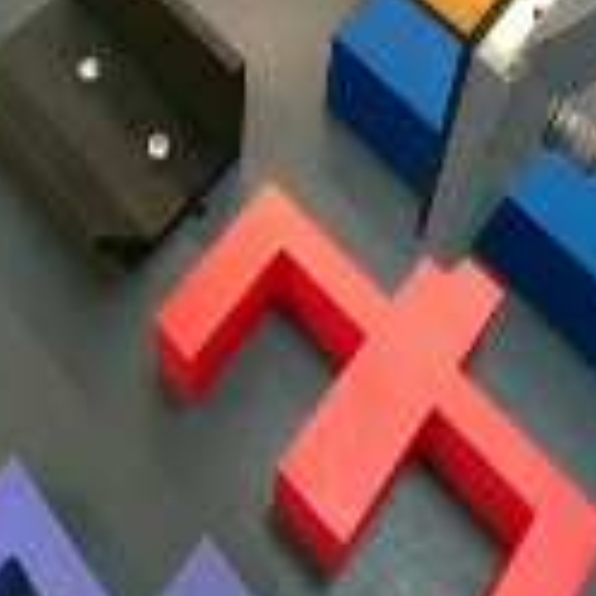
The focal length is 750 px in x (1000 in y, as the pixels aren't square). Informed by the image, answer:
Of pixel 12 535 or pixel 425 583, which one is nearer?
pixel 12 535

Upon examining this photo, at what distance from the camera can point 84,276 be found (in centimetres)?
32.2

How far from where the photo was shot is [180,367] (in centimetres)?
29.2

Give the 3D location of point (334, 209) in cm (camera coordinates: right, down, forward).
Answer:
(1.6, -3.1, 34.6)

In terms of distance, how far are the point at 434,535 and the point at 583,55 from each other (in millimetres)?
213

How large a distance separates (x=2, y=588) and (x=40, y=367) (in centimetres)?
7.2

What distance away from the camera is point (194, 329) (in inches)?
11.19

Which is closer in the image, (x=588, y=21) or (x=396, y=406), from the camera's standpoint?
(x=588, y=21)

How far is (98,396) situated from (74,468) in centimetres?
2.4

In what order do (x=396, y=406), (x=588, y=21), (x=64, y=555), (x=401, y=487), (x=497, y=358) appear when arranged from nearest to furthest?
(x=588, y=21) → (x=64, y=555) → (x=396, y=406) → (x=401, y=487) → (x=497, y=358)

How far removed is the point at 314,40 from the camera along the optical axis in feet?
1.263

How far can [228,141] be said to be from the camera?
0.340 metres

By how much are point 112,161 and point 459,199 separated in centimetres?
23.9

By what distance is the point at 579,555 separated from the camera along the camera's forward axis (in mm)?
265

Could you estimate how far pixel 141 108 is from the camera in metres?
0.352

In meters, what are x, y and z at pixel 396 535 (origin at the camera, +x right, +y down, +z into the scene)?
(0.036, 0.066, 0.293)

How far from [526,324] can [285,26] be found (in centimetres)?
16.4

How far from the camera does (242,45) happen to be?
38.1 cm

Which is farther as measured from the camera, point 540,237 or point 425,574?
point 540,237

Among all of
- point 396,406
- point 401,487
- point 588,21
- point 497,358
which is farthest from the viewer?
point 497,358

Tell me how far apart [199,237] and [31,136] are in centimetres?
8.1

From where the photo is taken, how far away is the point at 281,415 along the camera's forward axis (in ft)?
1.007

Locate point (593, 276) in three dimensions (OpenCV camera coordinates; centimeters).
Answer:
(11.3, -0.7, 30.0)
